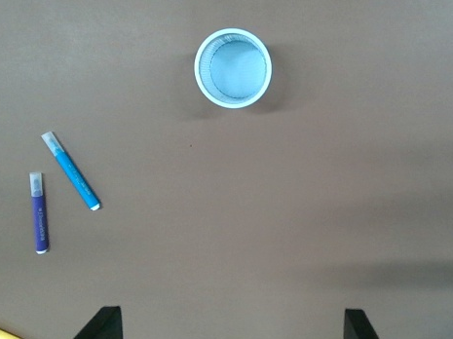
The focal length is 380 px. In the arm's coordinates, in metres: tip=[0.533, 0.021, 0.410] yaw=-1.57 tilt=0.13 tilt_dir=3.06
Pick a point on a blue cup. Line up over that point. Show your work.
Blue cup: pixel (233, 61)
Going straight down, the gripper lands at: (254, 154)
Error right in the picture ≈ -0.027 m
Error up in the picture ≈ 0.132 m
Picture right, in the arm's axes = (cos(yaw), sin(yaw)) = (cos(-1.57), sin(-1.57)) = (0.001, -1.000)
Picture up, in the arm's axes = (-sin(yaw), cos(yaw)) = (1.000, 0.001)
Move = error right * picture right + error up * picture up = -0.027 * (0.001, -1.000) + 0.132 * (1.000, 0.001) = (0.132, 0.027) m
New position = tip + move = (0.533, 0.021) + (0.132, 0.027) = (0.665, 0.048) m
Distance to move = sqrt(0.132^2 + 0.027^2) = 0.135 m
Lined up to begin with (within 0.02 m)? 0.135 >= 0.02, so no
